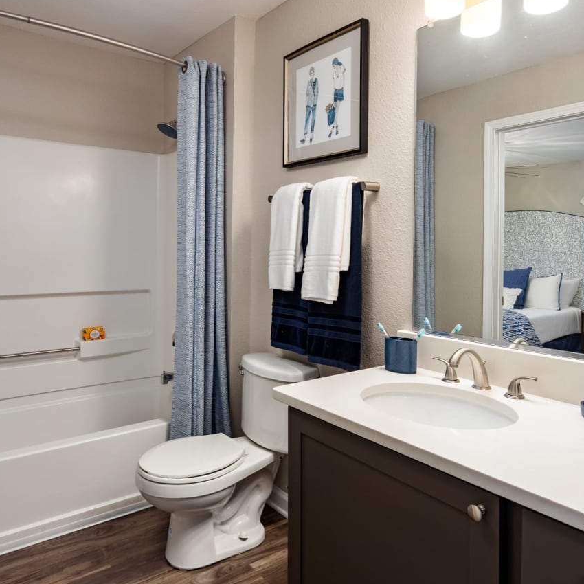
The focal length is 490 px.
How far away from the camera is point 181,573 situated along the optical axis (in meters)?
1.88

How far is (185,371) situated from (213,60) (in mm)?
1617

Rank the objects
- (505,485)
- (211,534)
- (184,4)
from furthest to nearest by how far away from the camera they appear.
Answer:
1. (184,4)
2. (211,534)
3. (505,485)

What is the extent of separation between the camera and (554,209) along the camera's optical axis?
51.6 inches

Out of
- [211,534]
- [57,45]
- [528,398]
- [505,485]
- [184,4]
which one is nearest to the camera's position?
[505,485]

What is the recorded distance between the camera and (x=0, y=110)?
2610 millimetres

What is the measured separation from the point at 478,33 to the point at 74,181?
2.19 meters

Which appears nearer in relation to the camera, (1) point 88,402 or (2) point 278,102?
(2) point 278,102

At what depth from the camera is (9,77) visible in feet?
8.62

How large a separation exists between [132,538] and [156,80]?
2.59m

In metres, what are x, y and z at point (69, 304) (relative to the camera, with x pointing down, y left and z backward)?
(0.07, 1.25, -2.80)

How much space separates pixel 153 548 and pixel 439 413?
1.36m

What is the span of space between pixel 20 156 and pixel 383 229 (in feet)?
6.51

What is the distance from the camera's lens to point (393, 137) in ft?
5.81

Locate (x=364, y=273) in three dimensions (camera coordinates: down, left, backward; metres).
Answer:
(-0.07, -0.28, -1.90)

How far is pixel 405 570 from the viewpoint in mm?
1042

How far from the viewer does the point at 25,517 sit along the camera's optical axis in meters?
2.05

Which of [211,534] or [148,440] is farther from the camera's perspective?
[148,440]

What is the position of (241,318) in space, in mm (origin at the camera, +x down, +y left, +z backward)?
(133, 255, -2502)

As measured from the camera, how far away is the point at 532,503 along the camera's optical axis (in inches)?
31.6

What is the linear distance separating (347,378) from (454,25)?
46.4 inches

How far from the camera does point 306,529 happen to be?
52.2 inches

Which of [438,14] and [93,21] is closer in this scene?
[438,14]
